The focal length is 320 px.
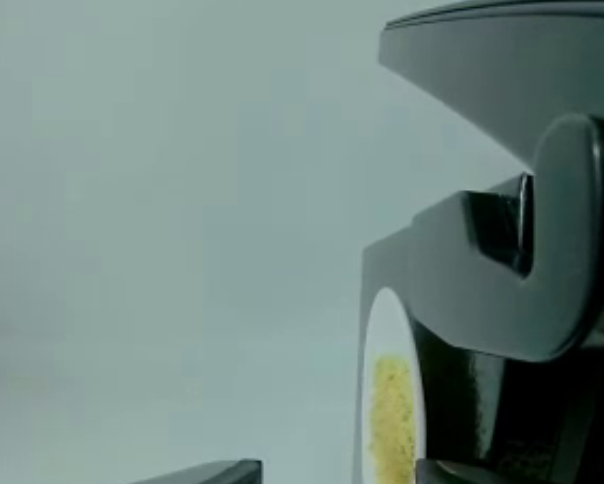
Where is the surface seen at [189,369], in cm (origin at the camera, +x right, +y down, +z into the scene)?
(-33.9, 36.3, 89.8)

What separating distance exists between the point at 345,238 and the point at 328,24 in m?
0.448

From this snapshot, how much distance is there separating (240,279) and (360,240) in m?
0.306

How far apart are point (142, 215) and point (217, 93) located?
12.75 inches

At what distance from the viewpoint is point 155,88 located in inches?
25.73

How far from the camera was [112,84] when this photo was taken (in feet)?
2.131

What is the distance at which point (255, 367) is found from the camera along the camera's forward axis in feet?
2.929

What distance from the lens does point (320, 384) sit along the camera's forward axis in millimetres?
900

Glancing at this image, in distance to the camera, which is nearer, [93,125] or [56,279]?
[93,125]

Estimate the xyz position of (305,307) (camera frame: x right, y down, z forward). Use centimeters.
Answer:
(0.7, 16.6, 82.6)

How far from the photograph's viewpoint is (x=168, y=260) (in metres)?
0.793

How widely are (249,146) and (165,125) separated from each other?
184 millimetres

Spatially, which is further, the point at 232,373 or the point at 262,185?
the point at 232,373

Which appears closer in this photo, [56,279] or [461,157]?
[461,157]

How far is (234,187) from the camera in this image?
726mm

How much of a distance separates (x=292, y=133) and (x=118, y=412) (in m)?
0.866

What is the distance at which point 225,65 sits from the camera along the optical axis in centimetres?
63.6

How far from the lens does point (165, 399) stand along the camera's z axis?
0.846 metres

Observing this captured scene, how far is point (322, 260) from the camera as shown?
0.779 meters

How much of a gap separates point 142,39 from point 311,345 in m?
0.824

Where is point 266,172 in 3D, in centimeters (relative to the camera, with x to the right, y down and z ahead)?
(-7.6, -14.9, 71.1)
